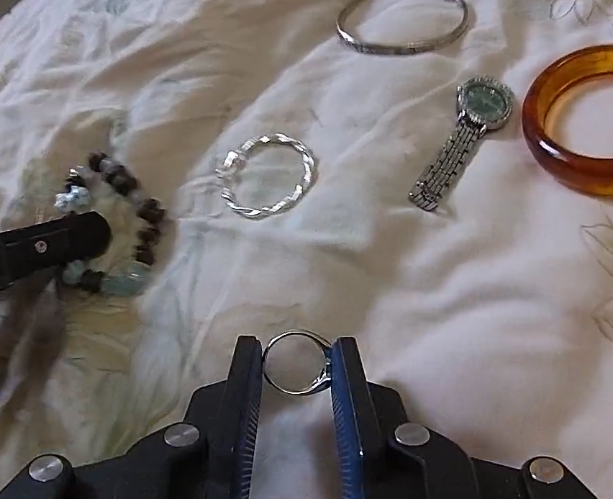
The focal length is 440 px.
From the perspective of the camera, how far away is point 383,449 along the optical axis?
0.255ft

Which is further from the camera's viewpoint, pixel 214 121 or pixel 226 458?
pixel 214 121

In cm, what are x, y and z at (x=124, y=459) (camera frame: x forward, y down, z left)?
(7.0, 3.9, 3.3)

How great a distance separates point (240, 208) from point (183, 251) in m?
0.029

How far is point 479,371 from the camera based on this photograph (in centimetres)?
11.5

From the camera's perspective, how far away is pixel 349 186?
0.538 feet

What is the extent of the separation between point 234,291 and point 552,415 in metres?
0.111

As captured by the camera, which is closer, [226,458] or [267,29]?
[226,458]

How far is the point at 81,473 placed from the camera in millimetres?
69

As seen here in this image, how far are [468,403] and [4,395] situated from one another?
0.649 ft

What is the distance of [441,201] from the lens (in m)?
0.150

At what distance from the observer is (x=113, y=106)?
0.215 metres

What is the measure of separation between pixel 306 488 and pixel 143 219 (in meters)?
0.131

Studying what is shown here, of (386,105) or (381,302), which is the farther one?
(386,105)

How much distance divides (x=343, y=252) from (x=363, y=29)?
0.128 m

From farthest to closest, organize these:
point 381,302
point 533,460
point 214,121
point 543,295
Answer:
point 214,121, point 381,302, point 543,295, point 533,460

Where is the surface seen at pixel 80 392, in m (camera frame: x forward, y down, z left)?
(0.151, 0.056, 0.087)

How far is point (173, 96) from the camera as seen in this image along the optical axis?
0.207 metres

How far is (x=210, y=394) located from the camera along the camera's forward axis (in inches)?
3.76

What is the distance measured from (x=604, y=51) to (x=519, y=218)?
9.1 centimetres

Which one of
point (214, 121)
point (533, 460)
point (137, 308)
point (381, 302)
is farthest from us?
point (214, 121)

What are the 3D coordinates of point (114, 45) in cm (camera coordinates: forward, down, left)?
(26.2, -14.0, 13.2)

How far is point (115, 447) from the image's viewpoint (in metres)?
0.134
